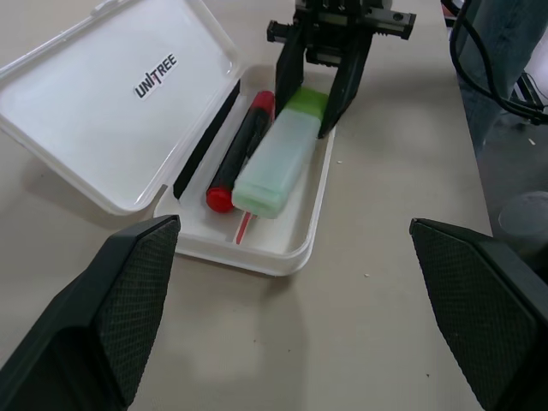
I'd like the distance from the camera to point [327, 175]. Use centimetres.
21.4 centimetres

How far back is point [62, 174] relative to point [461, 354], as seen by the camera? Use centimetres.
8.0 centimetres

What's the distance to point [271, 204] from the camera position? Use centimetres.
16.2 centimetres

